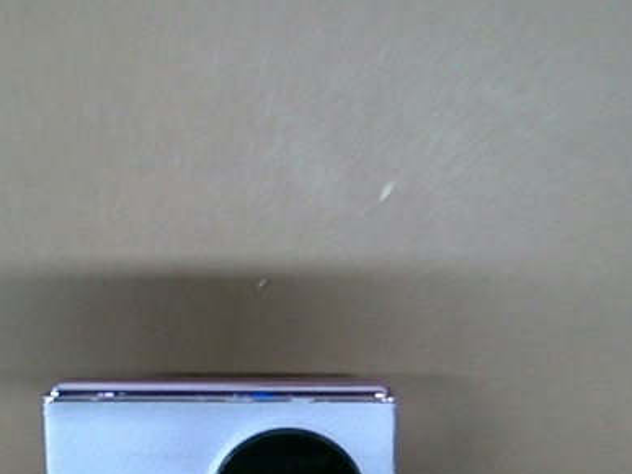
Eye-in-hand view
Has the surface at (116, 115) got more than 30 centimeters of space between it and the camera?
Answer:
No.
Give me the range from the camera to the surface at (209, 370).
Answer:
15.0 centimeters.
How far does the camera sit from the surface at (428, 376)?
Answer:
15.2 centimeters.
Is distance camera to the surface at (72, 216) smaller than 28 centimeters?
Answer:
Yes.
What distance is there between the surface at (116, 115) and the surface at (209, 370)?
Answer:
6.5 centimeters.
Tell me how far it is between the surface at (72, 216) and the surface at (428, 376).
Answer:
9.4 centimeters.
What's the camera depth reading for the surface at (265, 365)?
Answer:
15.1 centimeters.
